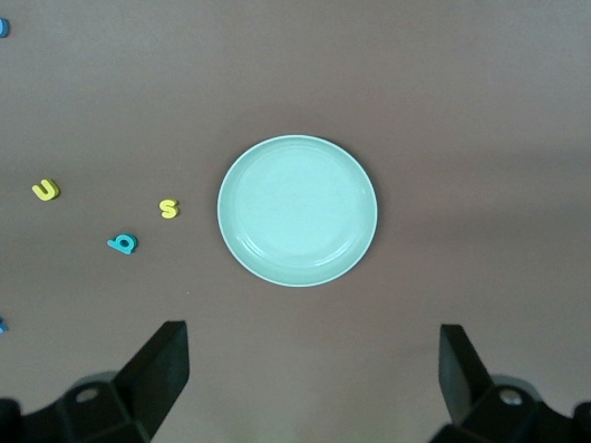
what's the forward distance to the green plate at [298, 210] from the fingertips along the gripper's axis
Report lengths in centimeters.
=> 39.1 cm ahead.
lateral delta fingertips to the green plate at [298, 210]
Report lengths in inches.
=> 1.8 in left, more or less.
